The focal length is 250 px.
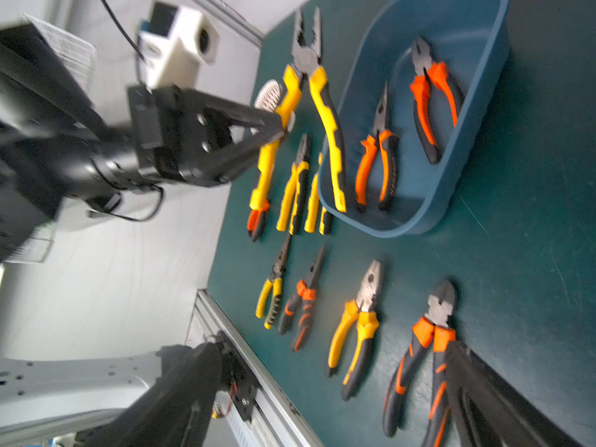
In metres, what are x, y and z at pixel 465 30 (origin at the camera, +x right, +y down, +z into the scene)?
(0.192, -0.207, 0.263)

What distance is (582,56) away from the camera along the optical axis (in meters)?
0.183

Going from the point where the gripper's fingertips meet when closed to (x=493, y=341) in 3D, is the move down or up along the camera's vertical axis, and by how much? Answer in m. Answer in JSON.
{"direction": "down", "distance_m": 0.048}

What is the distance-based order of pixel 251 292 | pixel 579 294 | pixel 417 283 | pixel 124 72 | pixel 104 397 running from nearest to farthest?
pixel 579 294
pixel 417 283
pixel 104 397
pixel 251 292
pixel 124 72

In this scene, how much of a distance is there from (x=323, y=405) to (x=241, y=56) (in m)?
0.803

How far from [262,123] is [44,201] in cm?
18.5

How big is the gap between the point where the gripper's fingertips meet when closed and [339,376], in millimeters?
272

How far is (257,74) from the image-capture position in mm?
737

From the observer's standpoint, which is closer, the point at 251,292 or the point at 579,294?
the point at 579,294

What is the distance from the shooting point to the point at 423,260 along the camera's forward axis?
26.4 centimetres

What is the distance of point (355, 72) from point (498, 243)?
0.247 meters

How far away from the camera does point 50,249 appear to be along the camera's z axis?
60.6 cm

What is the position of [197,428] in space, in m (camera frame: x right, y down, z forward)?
(-0.034, 0.066, 0.093)

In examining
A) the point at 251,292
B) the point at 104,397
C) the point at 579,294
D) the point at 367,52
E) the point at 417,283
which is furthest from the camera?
the point at 251,292

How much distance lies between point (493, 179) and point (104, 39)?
776mm

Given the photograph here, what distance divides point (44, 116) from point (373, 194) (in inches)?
12.65

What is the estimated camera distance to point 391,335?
0.280 metres

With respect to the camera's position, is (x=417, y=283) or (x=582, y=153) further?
(x=417, y=283)

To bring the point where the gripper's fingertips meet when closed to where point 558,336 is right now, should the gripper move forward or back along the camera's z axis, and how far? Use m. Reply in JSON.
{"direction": "forward", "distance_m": 0.076}

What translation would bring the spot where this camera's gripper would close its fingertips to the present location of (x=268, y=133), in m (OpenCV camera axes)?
(-0.035, -0.121, 0.121)

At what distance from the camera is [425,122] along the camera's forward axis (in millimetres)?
270

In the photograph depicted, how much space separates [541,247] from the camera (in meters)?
0.187

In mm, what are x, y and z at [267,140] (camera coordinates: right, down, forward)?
(-24, -67, 219)

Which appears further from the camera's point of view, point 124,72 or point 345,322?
point 124,72

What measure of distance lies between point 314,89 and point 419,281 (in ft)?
0.699

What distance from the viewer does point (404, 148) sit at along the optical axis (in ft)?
1.002

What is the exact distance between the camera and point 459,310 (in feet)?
0.751
